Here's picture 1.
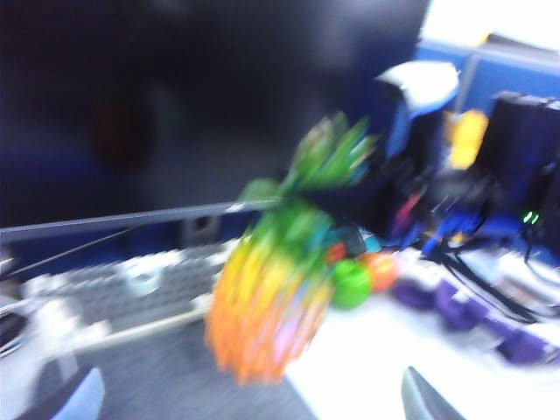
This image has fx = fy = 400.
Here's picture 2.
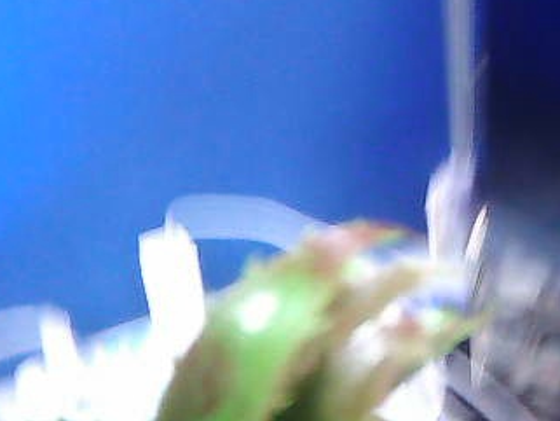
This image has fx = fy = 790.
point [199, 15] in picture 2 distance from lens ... 56.4 cm
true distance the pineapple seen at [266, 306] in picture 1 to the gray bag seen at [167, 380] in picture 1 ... 24.1 cm
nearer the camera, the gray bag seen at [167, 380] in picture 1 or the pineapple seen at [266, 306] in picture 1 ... the pineapple
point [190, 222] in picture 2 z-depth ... 62.8 cm
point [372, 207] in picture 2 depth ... 70.7 cm
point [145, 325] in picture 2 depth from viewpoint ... 62.6 cm
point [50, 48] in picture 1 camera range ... 36.5 cm
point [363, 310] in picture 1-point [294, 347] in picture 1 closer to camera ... point [294, 347] in picture 1
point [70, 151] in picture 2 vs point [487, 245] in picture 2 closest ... point [487, 245] in picture 2
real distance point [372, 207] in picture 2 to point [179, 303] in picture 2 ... 20.9 cm
